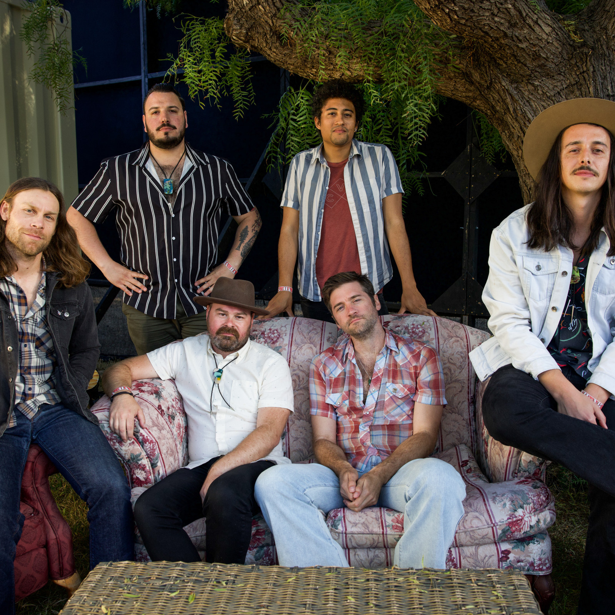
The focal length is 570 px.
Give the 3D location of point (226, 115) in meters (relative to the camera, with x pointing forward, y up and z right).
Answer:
(4.91, 1.65, -0.69)

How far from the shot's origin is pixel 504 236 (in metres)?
2.20

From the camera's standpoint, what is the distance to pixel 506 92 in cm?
253

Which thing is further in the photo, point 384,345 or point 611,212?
point 384,345

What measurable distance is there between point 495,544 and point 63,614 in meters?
1.36

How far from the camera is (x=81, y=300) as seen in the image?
240cm

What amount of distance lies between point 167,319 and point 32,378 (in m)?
0.94

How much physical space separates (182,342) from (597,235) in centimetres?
178

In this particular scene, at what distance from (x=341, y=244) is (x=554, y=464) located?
169cm

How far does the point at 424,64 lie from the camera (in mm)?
2543

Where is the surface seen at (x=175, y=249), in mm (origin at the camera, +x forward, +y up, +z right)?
(3055, 311, -704)

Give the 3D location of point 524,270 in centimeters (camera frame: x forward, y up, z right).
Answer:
(213, 14, 81)

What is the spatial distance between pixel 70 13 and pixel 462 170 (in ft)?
13.4

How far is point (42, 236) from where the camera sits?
7.36 ft

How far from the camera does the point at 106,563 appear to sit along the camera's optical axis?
5.06ft

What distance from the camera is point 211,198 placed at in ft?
10.2

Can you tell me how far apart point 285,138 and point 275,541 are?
119 inches

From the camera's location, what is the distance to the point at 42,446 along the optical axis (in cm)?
216

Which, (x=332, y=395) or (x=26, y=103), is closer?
(x=332, y=395)

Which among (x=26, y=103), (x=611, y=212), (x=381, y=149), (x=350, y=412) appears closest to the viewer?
(x=611, y=212)

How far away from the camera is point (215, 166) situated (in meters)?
3.15

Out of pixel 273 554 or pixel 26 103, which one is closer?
pixel 273 554

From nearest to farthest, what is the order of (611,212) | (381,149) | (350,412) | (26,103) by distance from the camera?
(611,212)
(350,412)
(381,149)
(26,103)
